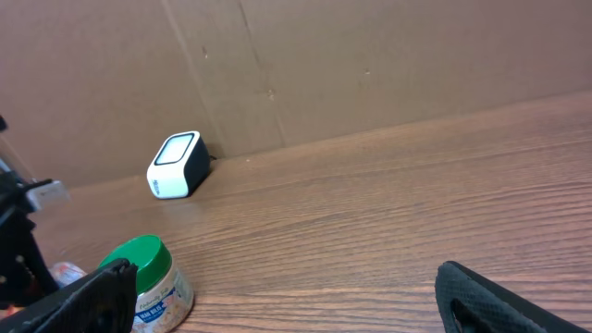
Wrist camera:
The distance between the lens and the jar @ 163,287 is 11.4 in.
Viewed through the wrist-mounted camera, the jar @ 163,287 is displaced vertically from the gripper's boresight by 6.1 in down.
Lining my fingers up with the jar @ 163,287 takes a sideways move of 5.0 in to the left.
